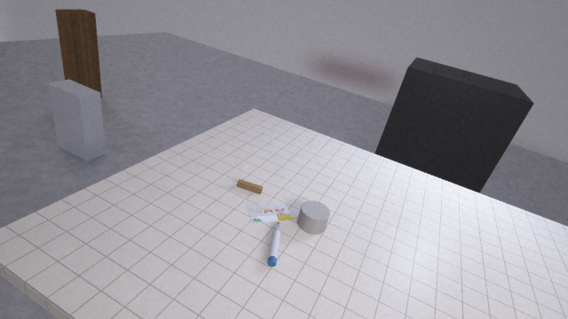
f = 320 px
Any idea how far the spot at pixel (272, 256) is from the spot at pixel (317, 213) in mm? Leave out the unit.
133

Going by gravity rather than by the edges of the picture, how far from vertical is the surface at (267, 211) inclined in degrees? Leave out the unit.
90

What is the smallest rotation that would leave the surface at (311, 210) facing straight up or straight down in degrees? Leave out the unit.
0

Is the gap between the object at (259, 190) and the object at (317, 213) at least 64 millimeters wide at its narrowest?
Yes.

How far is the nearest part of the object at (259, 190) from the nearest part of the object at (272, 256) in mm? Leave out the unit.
99

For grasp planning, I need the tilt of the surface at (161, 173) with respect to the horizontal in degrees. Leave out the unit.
0

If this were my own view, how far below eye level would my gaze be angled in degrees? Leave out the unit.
29

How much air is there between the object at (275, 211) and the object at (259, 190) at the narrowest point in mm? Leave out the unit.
34

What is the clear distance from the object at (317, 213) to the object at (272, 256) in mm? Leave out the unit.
41

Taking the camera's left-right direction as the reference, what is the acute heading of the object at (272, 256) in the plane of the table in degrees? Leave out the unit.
85

